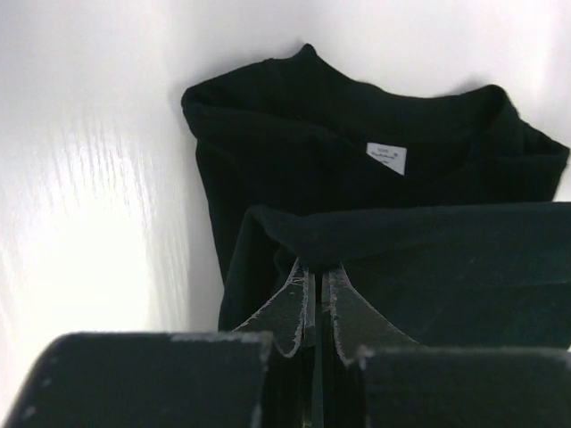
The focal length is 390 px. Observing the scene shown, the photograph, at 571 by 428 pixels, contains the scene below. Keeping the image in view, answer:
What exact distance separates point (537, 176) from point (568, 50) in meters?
0.104

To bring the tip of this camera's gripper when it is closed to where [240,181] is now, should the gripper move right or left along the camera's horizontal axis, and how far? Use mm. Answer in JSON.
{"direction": "left", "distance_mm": 38}

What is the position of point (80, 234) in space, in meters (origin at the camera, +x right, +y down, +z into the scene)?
(-0.107, 0.011, 0.213)

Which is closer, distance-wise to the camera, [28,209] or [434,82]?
[28,209]

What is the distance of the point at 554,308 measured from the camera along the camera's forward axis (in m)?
0.276

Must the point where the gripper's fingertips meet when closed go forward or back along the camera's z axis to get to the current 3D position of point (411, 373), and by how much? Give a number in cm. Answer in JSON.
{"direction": "back", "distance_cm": 11.7}

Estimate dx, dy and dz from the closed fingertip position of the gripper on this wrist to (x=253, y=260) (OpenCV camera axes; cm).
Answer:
(-2.8, 0.4, 4.4)

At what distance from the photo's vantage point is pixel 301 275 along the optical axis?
0.384ft

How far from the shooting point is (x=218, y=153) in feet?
0.701

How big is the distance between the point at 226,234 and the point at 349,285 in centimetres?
12.8

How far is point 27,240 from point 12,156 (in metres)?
0.042

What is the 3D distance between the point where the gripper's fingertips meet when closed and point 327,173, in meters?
0.095

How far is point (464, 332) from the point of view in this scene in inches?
10.54

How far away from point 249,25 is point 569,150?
9.42 inches

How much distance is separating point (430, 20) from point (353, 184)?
11.5cm

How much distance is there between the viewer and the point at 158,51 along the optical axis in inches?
7.95

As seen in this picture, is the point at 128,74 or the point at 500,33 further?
the point at 500,33

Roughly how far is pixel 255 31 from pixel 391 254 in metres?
0.140

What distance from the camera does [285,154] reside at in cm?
22.1

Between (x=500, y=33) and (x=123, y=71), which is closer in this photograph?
(x=123, y=71)

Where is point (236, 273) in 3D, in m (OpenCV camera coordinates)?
(-0.024, 0.030, 0.198)

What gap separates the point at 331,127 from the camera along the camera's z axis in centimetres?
23.0

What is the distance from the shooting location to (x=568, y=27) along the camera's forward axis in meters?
0.264

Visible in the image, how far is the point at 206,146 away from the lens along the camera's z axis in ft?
0.695

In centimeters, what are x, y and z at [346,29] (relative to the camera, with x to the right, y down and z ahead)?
(3.6, -10.8, 22.3)
